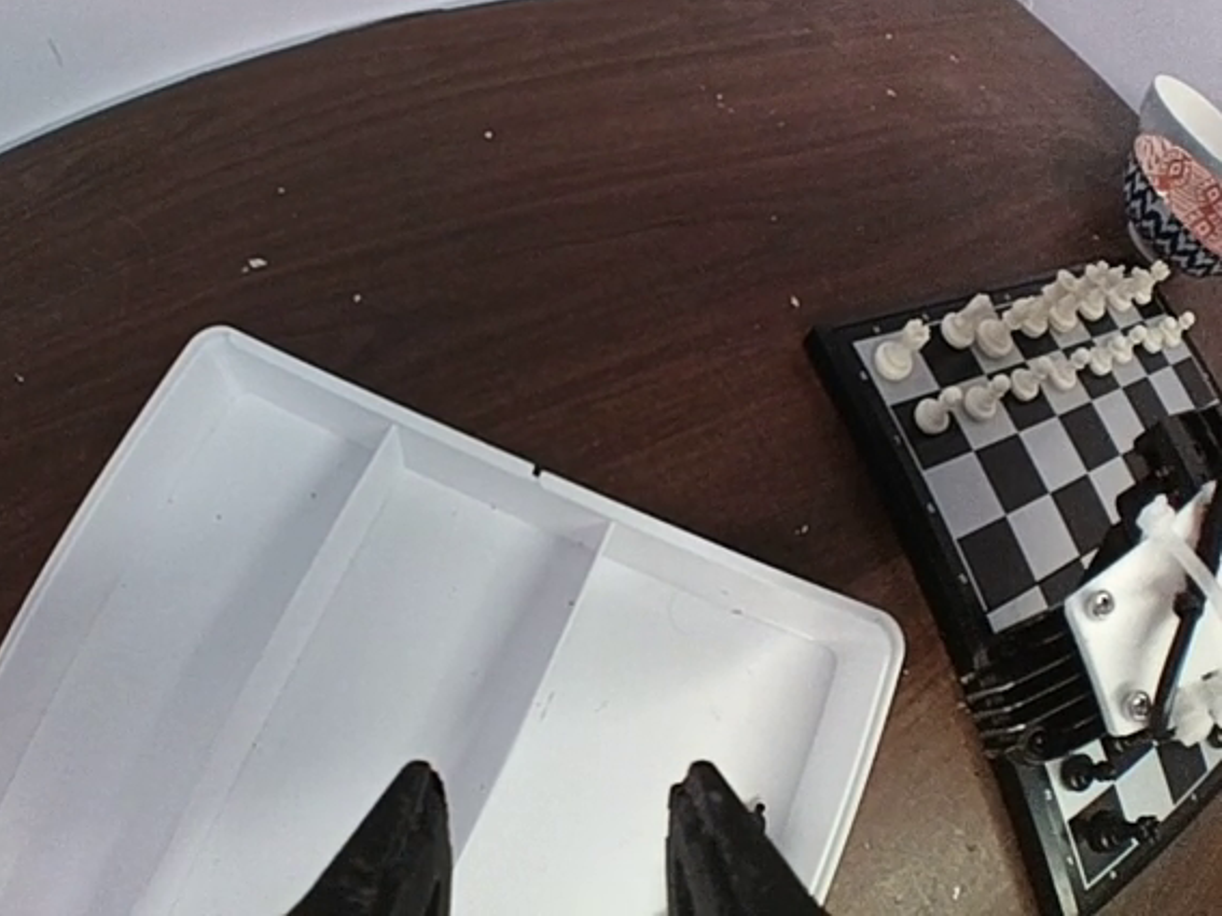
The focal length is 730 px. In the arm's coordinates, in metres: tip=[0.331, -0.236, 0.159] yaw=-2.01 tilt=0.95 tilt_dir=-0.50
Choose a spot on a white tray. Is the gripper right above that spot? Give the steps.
White tray: at (304, 591)
Where the gripper would land: (520, 798)
Gap right in the picture ≈ -0.072 m
Gap up in the picture ≈ 0.061 m
Picture right, in the arm's axes = (cos(yaw), sin(yaw)) = (cos(-2.01), sin(-2.01)) = (-0.425, -0.905)
Picture up, in the arm's axes = (-sin(yaw), cos(yaw)) = (0.905, -0.425)
Move = gap right × picture right + gap up × picture up = -0.072 × (-0.425, -0.905) + 0.061 × (0.905, -0.425) = (0.086, 0.039) m
Goal = tip + move = (0.331, -0.236) + (0.086, 0.039) = (0.417, -0.197) m
Length of the move = √(0.086² + 0.039²) = 0.094 m
Lined up (within 0.02 m)? 0.094 ≥ 0.02, so no
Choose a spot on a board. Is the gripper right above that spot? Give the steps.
Board: at (1003, 505)
Where the gripper would land: (520, 798)
Gap right in the picture ≈ 0.200 m
Gap up in the picture ≈ 0.103 m
Picture right, in the arm's axes = (cos(yaw), sin(yaw)) = (cos(-2.01), sin(-2.01)) = (-0.425, -0.905)
Picture up, in the arm's axes = (-sin(yaw), cos(yaw)) = (0.905, -0.425)
Move = gap right × picture right + gap up × picture up = 0.200 × (-0.425, -0.905) + 0.103 × (0.905, -0.425) = (0.008, -0.225) m
Goal = tip + move = (0.331, -0.236) + (0.008, -0.225) = (0.339, -0.461) m
Length of the move = √(0.008² + (-0.225)²) = 0.225 m
Lined up (within 0.02 m)? 0.225 ≥ 0.02, so no
